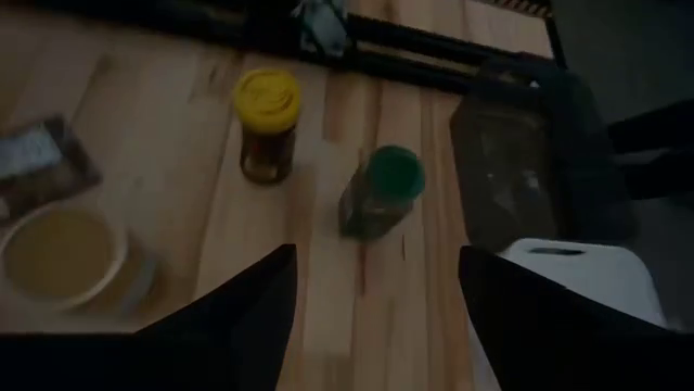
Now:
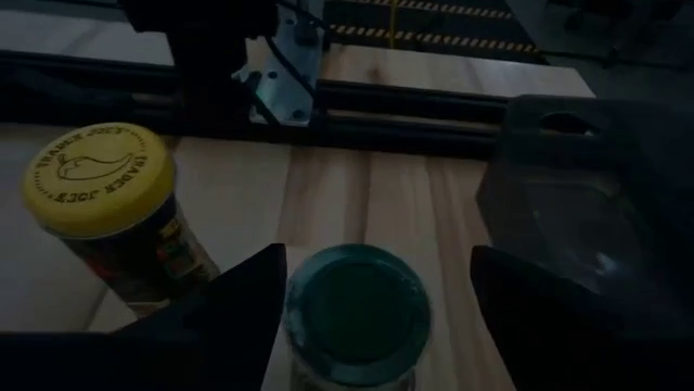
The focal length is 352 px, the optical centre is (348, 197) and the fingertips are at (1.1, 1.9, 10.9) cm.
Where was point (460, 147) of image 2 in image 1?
[445, 83]
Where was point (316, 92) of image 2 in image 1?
[347, 26]
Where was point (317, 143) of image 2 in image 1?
[345, 67]
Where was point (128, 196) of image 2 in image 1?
[287, 115]
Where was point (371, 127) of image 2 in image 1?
[386, 60]
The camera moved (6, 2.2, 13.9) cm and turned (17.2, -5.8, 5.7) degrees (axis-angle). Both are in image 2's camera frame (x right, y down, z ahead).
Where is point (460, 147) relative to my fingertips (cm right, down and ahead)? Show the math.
Match in image 1: (445, 83)
Lens distortion: small
With the camera's turn undone = (445, 83) rotated by (-17.2, 5.8, -5.7) degrees = (472, 180)
Parallax in y = 180 − 147 = 33 px
Pixels from centre = 180 − 197 = -17 px
Depth = (focal length × move down − pixels from centre × move ahead) ÷ parallax = (352 × 2.2 − (-17) × 13.9) ÷ 33 = (774.4 − (-236.3)) ÷ 33 = 1010.7 ÷ 33 = 30.6 cm
Right of the camera = (x − centre x) × depth ÷ focal length = (460 − 348) × 30.6 ÷ 352 = 9.7 cm
Down from the camera = (y − centre y) × depth ÷ focal length = (147 − 197) × 30.6 ÷ 352 = -4.3 cm
From the fingertips = (right, down, depth) − fingertips = (9.7, -4.3, 30.6) − (1.1, 1.9, 10.9) = (8.6, -6.2, 19.7) cm
If I closed now, would that point be between the fingertips? no
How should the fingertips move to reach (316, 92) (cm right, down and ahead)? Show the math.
Match in image 1: (347, 26)
Lens distortion: small
With the camera's turn undone = (347, 26) rotated by (-17.2, 5.8, -5.7) degrees = (371, 142)
Parallax in x = 371 − 316 = 55 px
Pixels from centre = 371 − 348 = 23 px
Depth = (focal length × move right − pixels from centre × move ahead) ÷ parallax = (352 × 6 − 23 × 13.9) ÷ 55 = (2112 − 319.7) ÷ 55 = 1792.3 ÷ 55 = 32.6 cm
Right of the camera = (x − centre x) × depth ÷ focal length = (316 − 348) × 32.6 ÷ 352 = -3.0 cm
Down from the camera = (y − centre y) × depth ÷ focal length = (92 − 197) × 32.6 ÷ 352 = -9.7 cm
From the fingertips = (right, down, depth) − fingertips = (-3.0, -9.7, 32.6) − (1.1, 1.9, 10.9) = (-4.1, -11.6, 21.7) cm
If I closed now, would that point be between the fingertips? no
